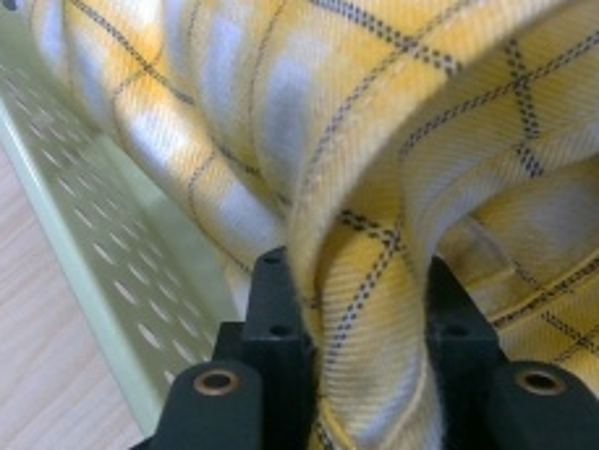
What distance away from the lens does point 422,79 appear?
65mm

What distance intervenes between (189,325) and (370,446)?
4.45 inches

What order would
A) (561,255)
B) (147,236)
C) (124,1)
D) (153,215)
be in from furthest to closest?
1. (153,215)
2. (147,236)
3. (124,1)
4. (561,255)

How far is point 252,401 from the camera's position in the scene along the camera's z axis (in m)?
0.065

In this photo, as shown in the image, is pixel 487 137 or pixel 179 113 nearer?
pixel 487 137

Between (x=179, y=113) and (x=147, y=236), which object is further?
(x=147, y=236)

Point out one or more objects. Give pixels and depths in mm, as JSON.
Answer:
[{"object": "basket", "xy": [71, 200], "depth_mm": 161}, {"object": "cloth", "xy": [477, 105], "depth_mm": 71}]

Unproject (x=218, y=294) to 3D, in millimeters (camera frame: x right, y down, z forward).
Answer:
(-30, 26, 212)

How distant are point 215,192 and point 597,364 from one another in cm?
7.4

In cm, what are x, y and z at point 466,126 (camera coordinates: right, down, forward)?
(2.1, -1.2, 7.2)

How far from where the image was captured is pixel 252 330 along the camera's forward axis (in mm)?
77

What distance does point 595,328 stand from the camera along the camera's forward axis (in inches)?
3.89

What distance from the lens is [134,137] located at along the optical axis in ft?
0.403

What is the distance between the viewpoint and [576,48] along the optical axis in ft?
0.231

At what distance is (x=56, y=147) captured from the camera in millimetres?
190

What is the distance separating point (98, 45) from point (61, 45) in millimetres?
31

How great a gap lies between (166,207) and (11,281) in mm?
79

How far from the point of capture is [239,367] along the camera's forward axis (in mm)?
72
